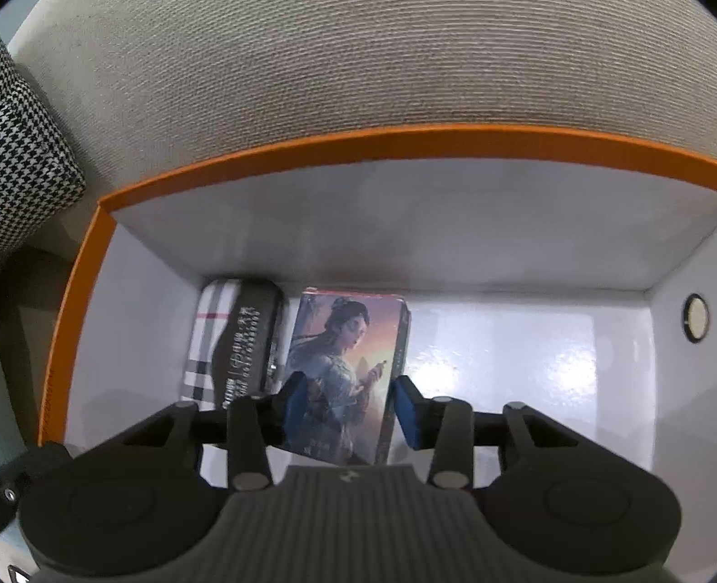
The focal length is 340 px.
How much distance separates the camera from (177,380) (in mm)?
191

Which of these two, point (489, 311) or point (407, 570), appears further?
point (489, 311)

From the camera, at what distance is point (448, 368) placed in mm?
166

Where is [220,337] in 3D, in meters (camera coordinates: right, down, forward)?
(-0.086, 0.028, 0.197)

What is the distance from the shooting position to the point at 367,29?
0.10m

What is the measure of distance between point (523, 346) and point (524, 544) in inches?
5.38

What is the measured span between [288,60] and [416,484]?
0.15 metres

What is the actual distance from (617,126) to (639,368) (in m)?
0.13

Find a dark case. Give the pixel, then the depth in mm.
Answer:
(248, 341), 191 mm

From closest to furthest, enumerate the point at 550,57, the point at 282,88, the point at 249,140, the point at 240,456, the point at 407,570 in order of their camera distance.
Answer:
the point at 407,570
the point at 240,456
the point at 550,57
the point at 282,88
the point at 249,140

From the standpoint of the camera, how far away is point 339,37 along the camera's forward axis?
4.30 inches

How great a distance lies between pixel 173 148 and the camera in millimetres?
156

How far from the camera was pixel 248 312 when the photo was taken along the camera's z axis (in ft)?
0.65

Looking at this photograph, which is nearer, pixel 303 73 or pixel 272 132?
pixel 303 73

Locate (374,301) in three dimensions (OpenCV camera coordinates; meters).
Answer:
(0.007, 0.004, 0.143)

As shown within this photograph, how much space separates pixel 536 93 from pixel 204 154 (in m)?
0.17

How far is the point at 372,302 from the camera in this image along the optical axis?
0.14 meters

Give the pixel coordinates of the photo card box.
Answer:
(346, 373)

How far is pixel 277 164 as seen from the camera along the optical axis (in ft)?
0.38
